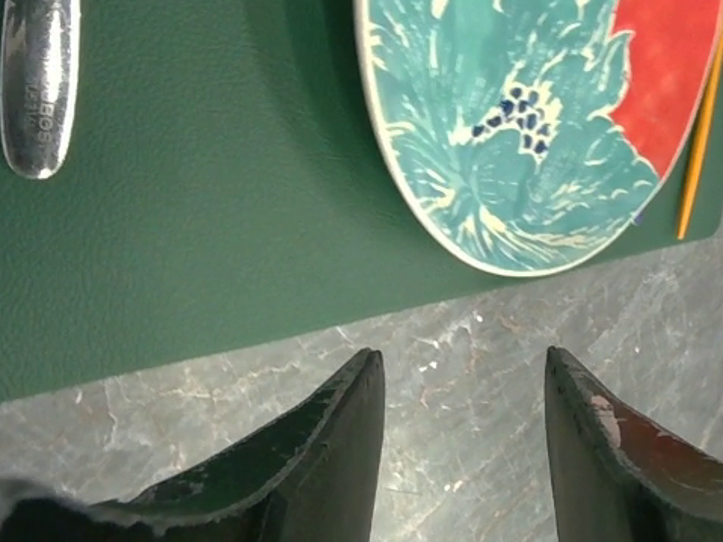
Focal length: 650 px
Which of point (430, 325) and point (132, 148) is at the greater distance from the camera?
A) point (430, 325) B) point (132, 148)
A) point (430, 325)

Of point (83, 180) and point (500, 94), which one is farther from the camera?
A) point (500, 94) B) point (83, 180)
A) point (500, 94)

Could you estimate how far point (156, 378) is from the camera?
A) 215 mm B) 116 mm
A) 215 mm

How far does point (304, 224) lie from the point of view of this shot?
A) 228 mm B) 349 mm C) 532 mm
A) 228 mm

